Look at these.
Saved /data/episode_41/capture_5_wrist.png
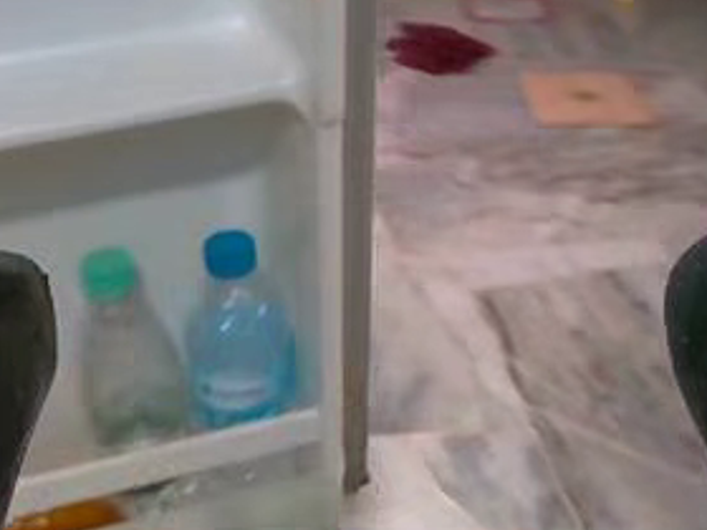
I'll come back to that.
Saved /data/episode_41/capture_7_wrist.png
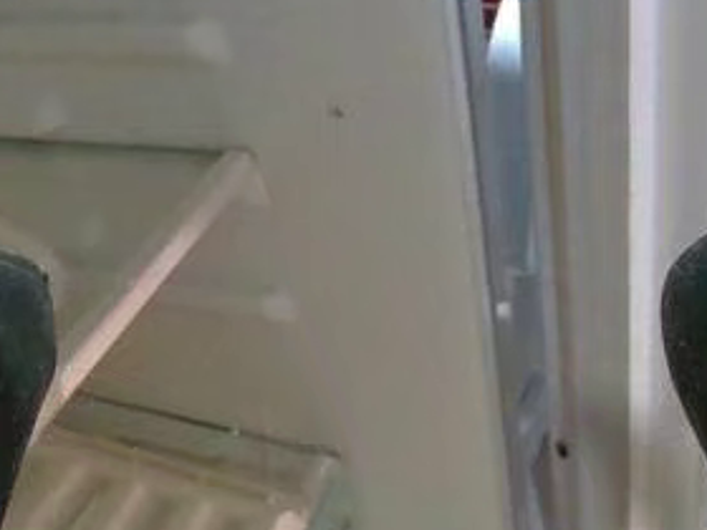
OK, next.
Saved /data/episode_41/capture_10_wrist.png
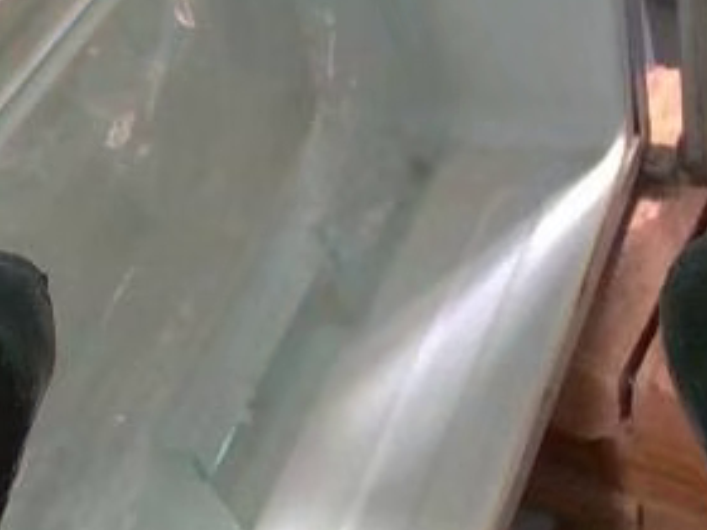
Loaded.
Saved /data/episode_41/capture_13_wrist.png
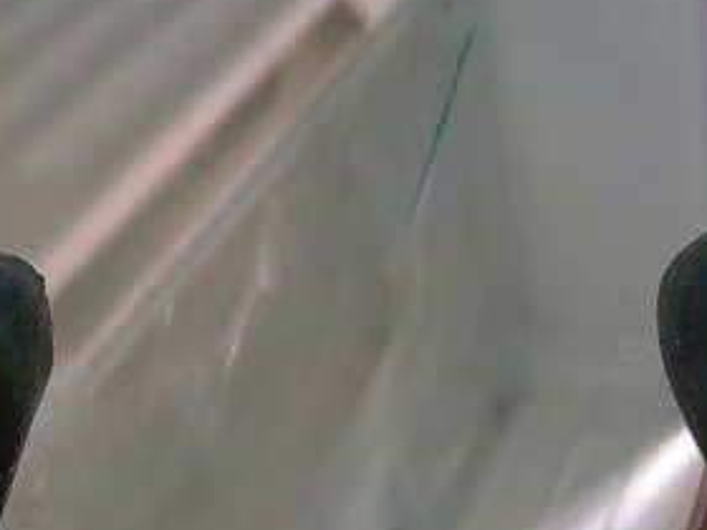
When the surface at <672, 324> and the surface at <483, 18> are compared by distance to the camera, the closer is the surface at <672, 324>.
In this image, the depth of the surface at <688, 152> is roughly 0.373 m.
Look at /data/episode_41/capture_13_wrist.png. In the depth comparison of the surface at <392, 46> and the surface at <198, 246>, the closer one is the surface at <198, 246>.
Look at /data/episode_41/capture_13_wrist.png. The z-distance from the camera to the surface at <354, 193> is 0.322 m.
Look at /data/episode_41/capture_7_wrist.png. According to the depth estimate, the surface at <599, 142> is 0.317 m from the camera.
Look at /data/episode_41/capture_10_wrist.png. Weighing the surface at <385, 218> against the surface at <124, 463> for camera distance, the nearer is the surface at <124, 463>.
